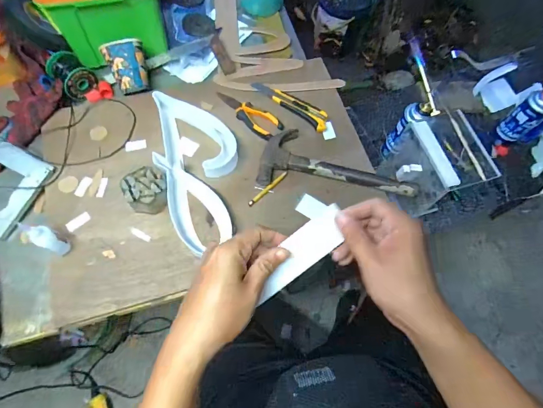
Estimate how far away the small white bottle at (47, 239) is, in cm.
53.3
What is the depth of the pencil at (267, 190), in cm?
62.1
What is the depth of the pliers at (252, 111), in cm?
67.6
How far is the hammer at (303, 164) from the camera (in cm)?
64.1
